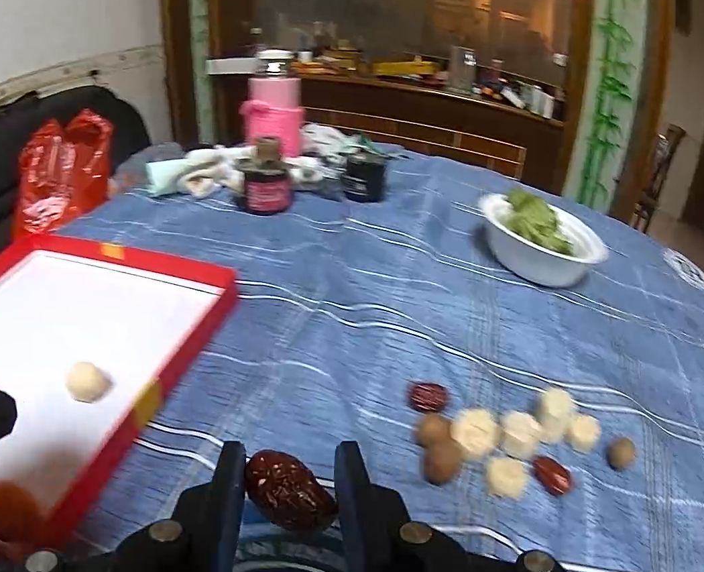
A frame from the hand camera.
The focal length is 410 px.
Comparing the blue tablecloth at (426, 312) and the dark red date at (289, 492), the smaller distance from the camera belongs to the dark red date.
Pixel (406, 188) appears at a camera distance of 561 millimetres.
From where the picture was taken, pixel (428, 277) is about 380 millimetres away.
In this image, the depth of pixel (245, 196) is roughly 462 millimetres.
